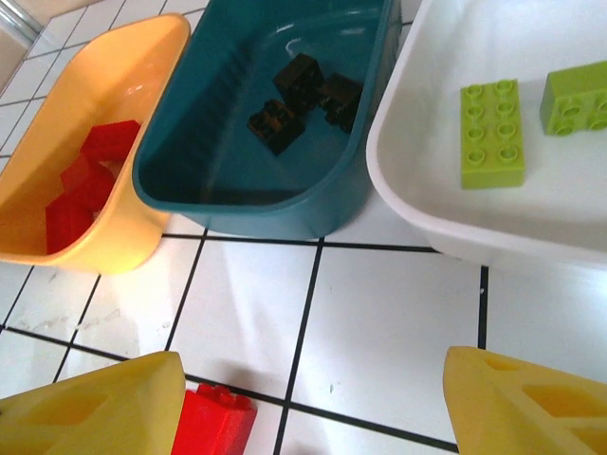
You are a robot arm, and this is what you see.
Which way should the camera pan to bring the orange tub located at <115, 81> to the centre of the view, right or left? Left
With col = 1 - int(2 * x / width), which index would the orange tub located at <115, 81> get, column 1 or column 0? Column 1
